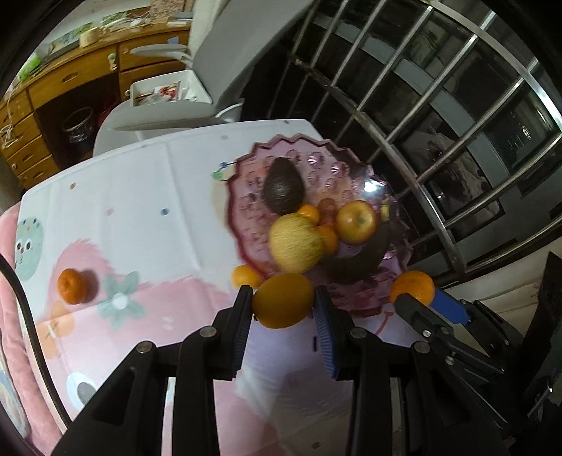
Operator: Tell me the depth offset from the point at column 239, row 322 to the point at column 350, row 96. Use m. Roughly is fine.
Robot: The point at column 350, row 96 sits 0.38m further back.
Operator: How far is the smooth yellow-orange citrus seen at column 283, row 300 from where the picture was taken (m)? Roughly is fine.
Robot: It's 0.11m away.
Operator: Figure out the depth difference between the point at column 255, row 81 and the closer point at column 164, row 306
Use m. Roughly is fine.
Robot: Roughly 0.46m farther from the camera.
